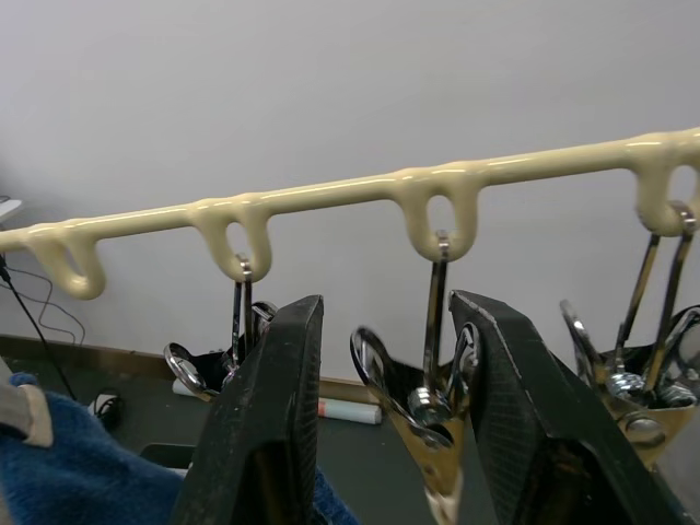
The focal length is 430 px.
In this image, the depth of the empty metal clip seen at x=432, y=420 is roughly 9.9 centimeters.
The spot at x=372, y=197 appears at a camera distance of 10.6 centimeters.
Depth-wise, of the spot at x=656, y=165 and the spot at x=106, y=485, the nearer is the spot at x=656, y=165.
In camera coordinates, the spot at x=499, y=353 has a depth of 7.5 centimeters.
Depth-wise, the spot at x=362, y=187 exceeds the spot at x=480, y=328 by 2.2 centimeters.
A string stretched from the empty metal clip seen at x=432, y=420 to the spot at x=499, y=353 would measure 3.3 centimeters.
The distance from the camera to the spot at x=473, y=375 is 8.5 centimeters.
